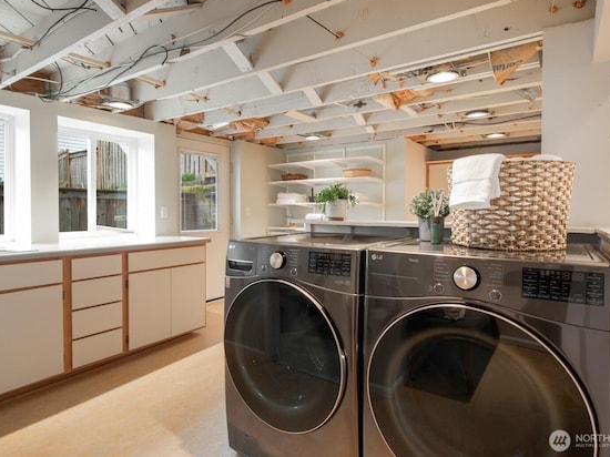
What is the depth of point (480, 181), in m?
1.148
